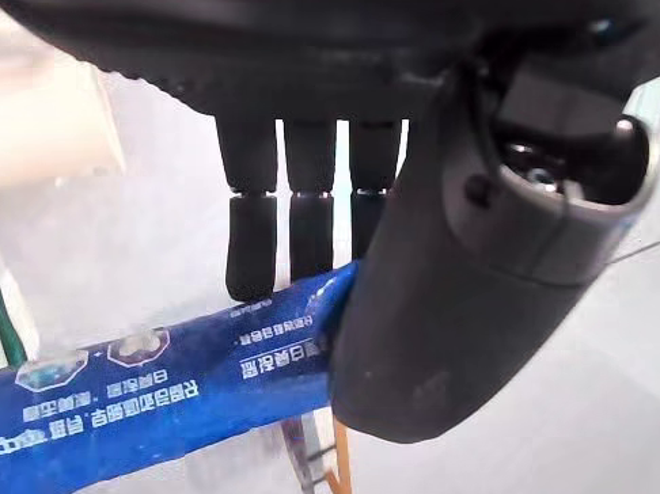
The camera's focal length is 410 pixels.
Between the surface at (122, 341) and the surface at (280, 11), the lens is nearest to the surface at (280, 11).
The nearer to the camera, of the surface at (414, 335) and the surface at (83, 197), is the surface at (414, 335).
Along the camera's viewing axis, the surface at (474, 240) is 0.055 metres out.
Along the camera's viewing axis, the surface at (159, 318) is 0.399 metres out.
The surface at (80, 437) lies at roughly 0.096 metres from the camera.
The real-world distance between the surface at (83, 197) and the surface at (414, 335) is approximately 0.338 metres.
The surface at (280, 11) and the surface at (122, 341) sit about 0.099 metres from each other.
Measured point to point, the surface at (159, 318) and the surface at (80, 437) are 0.321 metres apart.
